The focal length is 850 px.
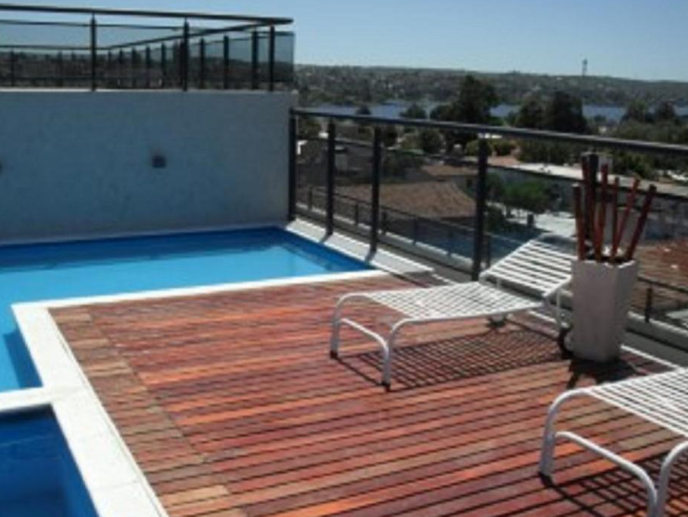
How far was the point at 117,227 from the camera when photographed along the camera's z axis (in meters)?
9.33

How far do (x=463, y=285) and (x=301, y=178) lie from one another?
4.38 m

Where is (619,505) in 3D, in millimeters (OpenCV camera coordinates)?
(1035, 925, 3175)

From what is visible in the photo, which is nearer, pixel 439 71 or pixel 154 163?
pixel 154 163

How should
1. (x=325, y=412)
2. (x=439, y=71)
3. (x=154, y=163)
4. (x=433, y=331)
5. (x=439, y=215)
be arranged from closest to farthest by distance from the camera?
(x=325, y=412)
(x=433, y=331)
(x=439, y=215)
(x=154, y=163)
(x=439, y=71)

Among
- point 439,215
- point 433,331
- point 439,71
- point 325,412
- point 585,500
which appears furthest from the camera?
point 439,71

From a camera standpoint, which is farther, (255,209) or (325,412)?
(255,209)

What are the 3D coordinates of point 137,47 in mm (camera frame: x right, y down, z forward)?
(-2542, -2588, 10398)

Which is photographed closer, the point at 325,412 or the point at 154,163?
the point at 325,412

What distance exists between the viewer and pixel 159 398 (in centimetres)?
419

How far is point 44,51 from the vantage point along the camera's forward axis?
9.65 m

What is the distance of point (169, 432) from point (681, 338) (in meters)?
2.87

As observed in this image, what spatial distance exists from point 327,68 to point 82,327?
32.8 metres

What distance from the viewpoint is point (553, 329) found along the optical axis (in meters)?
5.38

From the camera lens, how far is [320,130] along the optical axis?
337 inches

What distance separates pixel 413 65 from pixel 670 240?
58.3m

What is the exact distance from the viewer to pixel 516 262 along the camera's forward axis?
18.0ft

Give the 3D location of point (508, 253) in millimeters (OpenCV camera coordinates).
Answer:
(1122, -33, 5788)

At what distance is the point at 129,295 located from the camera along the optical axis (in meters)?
6.23

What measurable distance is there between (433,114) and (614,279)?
3410 centimetres

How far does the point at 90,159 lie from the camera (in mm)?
9054

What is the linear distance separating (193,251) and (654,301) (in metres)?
5.15

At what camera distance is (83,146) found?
8992mm
